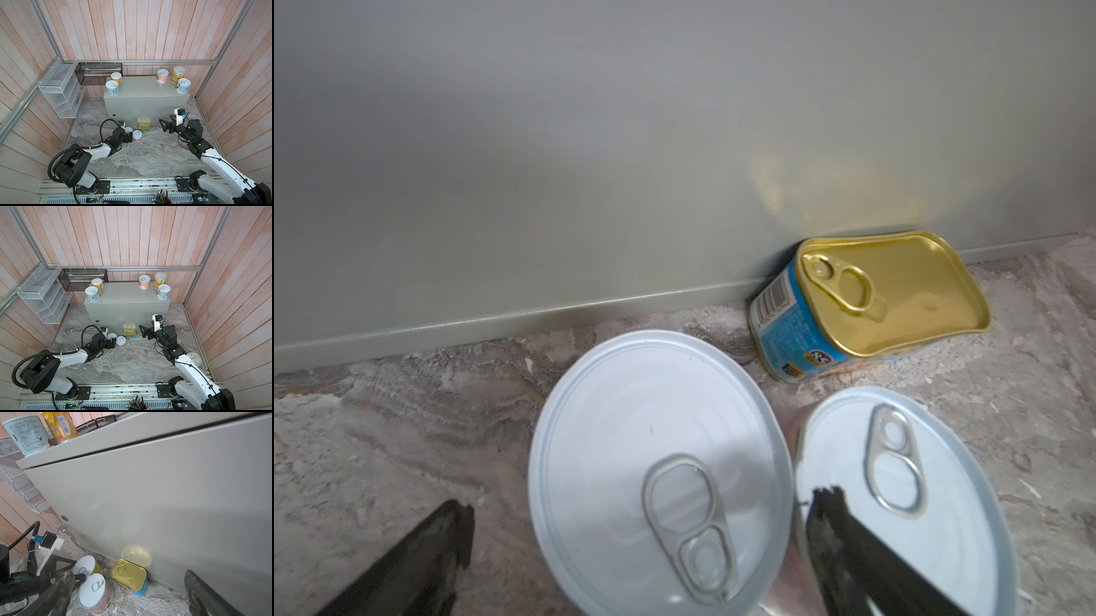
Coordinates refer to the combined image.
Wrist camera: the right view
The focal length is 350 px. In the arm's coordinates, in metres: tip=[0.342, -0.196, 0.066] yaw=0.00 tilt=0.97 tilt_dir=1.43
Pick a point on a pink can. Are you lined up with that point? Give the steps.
Pink can: at (899, 480)
Where the gripper would land if it went straight down: (631, 517)
Gap right in the picture ≈ 0.088 m
Gap up in the picture ≈ 0.008 m
Picture right, in the arm's axes = (cos(yaw), sin(yaw)) = (cos(0.00), sin(0.00)) = (1.000, 0.000)
Picture up, in the arm's axes = (-sin(yaw), cos(yaw)) = (0.000, 1.000)
Move = gap right × picture right + gap up × picture up = 0.088 × (1.000, 0.000) + 0.008 × (0.000, 1.000) = (0.088, 0.008) m
Goal = tip + move = (0.342, -0.196) + (0.088, 0.008) = (0.430, -0.188) m
Distance to move = √(0.088² + 0.008²) = 0.088 m
Lined up (within 0.02 m)? 0.088 ≥ 0.02, so no
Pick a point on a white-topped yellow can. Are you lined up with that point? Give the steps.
White-topped yellow can: at (659, 453)
Where the gripper would land if it went straight down: (631, 517)
Gap right in the picture ≈ 0.007 m
Gap up in the picture ≈ 0.015 m
Picture right, in the arm's axes = (cos(yaw), sin(yaw)) = (cos(0.00), sin(0.00)) = (1.000, 0.000)
Picture up, in the arm's axes = (-sin(yaw), cos(yaw)) = (0.000, 1.000)
Move = gap right × picture right + gap up × picture up = 0.007 × (1.000, 0.000) + 0.015 × (0.000, 1.000) = (0.007, 0.015) m
Goal = tip + move = (0.342, -0.196) + (0.007, 0.015) = (0.349, -0.181) m
Distance to move = √(0.007² + 0.015²) = 0.017 m
Lined up (within 0.02 m)? 0.017 < 0.02, so yes
